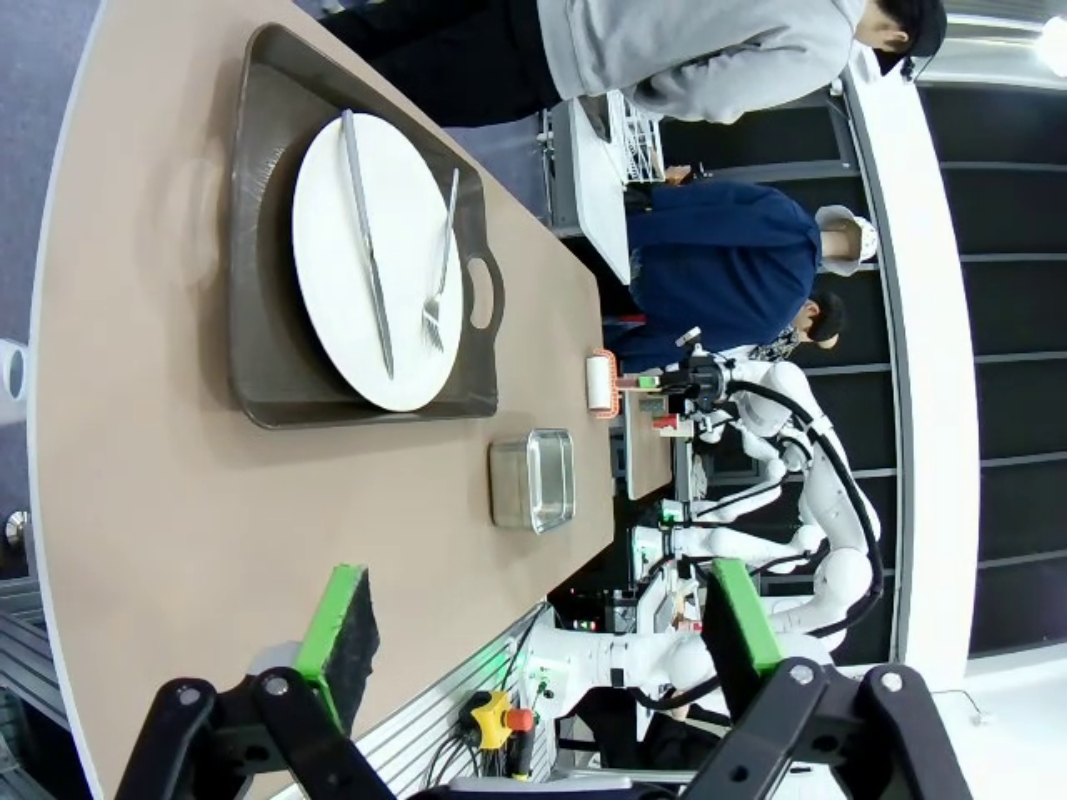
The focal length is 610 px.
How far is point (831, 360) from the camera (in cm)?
380.8
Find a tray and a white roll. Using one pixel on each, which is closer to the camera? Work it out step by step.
Tray: at (287, 384), depth ~ 39.6 cm
White roll: at (597, 367), depth ~ 119.7 cm
Compare the depths: 39.6 < 119.7
Closer: tray
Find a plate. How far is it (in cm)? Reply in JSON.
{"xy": [405, 204], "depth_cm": 52.8}
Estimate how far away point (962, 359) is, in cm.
335.7
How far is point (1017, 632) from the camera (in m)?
3.139
